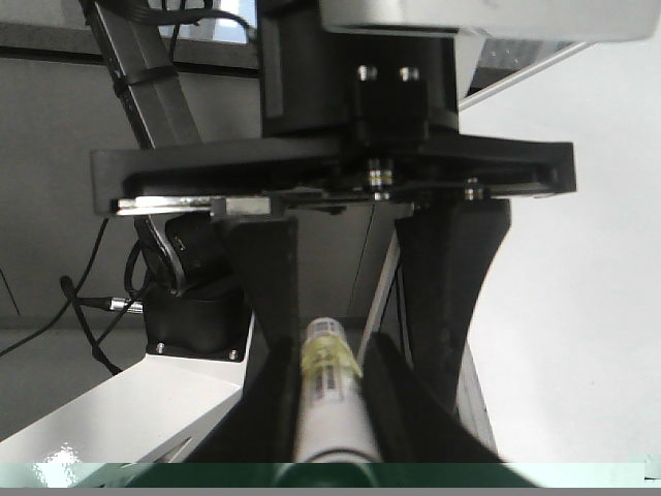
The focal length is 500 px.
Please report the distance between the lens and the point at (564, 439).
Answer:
Approximately 12.9 inches
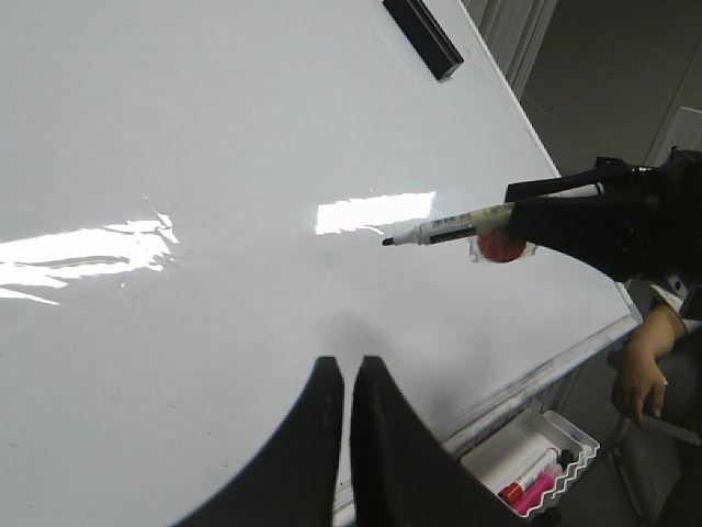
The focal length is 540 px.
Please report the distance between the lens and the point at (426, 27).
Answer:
Approximately 24.7 inches
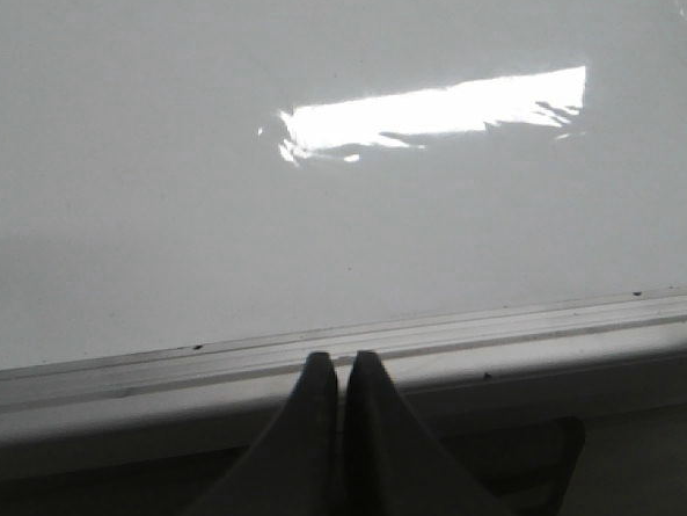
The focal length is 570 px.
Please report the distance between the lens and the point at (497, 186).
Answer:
Approximately 7.7 inches
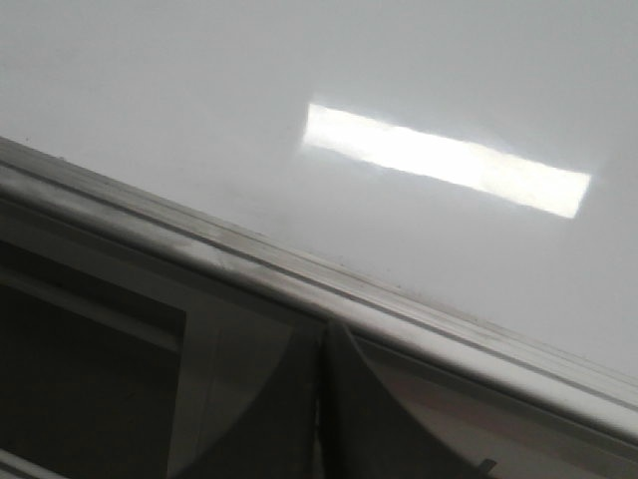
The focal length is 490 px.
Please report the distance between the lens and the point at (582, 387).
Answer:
Approximately 7.2 inches
